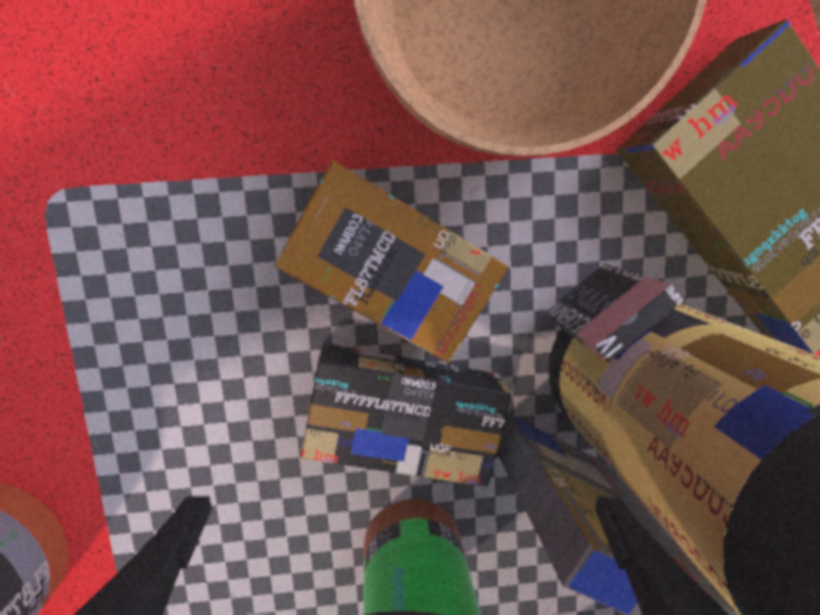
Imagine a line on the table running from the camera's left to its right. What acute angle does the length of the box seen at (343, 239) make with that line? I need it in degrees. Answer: about 31°
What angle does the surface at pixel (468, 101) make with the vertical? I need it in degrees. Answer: about 90°
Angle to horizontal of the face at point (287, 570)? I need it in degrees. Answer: about 0°
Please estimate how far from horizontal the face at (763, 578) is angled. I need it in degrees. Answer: about 90°
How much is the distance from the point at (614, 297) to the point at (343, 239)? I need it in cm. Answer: about 9.9 centimeters
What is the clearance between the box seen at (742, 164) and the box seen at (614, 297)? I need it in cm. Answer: about 3.1 centimeters
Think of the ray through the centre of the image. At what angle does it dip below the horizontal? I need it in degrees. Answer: about 77°
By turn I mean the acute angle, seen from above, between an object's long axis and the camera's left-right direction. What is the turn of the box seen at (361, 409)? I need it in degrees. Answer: about 12°
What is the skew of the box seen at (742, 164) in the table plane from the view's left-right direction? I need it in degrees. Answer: about 47°
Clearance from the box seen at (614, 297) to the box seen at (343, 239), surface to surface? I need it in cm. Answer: about 3.2 centimeters
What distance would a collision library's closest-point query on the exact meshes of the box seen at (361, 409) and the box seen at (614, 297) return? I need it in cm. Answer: about 3.2 centimeters
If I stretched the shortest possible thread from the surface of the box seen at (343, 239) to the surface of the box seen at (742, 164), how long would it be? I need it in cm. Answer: about 6.4 centimeters
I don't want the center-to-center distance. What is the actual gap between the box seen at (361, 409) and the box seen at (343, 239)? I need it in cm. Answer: about 0.9 centimeters
